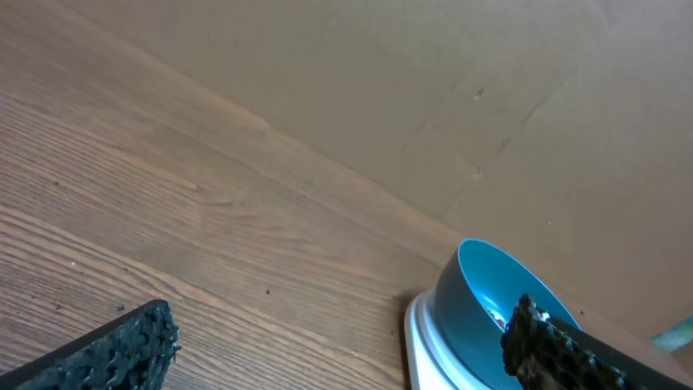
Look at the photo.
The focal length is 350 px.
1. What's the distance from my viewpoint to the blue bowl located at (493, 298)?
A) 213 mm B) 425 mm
B
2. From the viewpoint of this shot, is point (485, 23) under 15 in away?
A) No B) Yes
A
